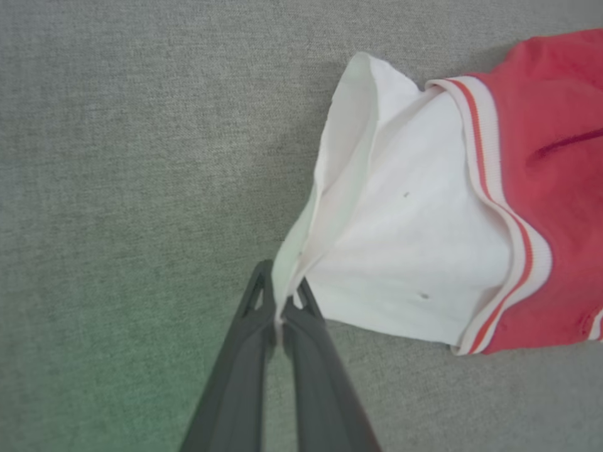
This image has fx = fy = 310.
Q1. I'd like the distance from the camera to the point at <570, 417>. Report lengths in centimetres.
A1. 17.5 centimetres from the camera.

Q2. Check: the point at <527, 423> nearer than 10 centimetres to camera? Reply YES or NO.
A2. NO.

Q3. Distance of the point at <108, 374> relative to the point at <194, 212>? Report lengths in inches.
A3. Estimated: 2.7 inches.

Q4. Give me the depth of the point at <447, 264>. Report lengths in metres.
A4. Close to 0.132 metres.

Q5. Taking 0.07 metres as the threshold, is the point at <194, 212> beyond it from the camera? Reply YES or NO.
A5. YES.

